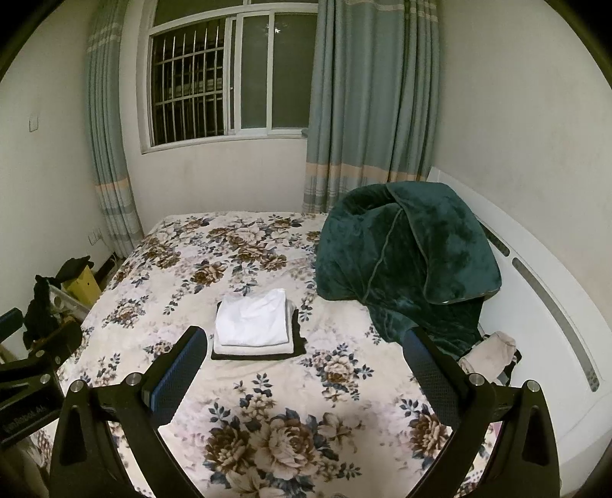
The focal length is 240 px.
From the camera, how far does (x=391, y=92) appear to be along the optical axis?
117.1 cm

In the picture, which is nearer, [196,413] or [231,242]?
[196,413]

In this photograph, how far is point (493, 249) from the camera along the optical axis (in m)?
0.818

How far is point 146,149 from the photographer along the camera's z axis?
1.546 m

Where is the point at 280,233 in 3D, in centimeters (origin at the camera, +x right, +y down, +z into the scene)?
(-12.3, -15.3, 135.4)

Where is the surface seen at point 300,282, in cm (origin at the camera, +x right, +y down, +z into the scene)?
(-0.4, 10.1, 103.8)

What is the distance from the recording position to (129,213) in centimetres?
167.5

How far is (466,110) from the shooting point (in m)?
0.932

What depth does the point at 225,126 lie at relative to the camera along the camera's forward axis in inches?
61.84

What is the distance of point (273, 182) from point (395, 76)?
1.180 m

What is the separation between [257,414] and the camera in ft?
1.871

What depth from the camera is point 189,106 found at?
4.944 ft

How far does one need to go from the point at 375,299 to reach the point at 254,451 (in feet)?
2.244

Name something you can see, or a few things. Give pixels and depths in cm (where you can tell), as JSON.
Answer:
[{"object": "white headboard", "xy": [543, 307]}, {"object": "floral bedspread", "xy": [191, 268], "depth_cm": 107.4}, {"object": "crumpled pale garment", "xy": [490, 353], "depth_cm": 62.9}, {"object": "folded white garment", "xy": [253, 317], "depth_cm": 73.6}, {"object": "dark green plush blanket", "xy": [409, 261], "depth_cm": 88.6}]

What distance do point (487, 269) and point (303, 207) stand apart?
4.272ft

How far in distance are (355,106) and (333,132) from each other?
0.243m

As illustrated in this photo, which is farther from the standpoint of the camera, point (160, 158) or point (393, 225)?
point (160, 158)

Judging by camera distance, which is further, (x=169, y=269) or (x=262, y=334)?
(x=169, y=269)
